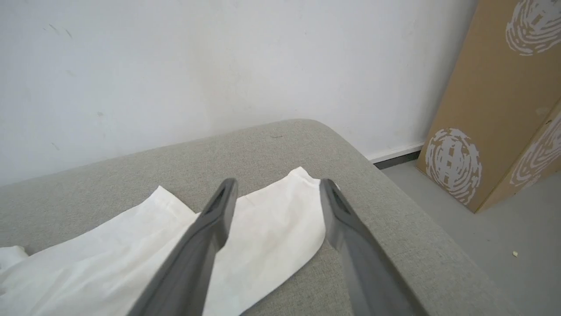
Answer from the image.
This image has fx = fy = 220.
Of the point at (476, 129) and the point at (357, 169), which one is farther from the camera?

point at (476, 129)

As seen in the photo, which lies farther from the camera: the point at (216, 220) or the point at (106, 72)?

point at (106, 72)

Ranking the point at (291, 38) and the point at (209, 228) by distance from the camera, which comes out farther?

point at (291, 38)

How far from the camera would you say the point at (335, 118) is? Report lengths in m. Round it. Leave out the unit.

0.62

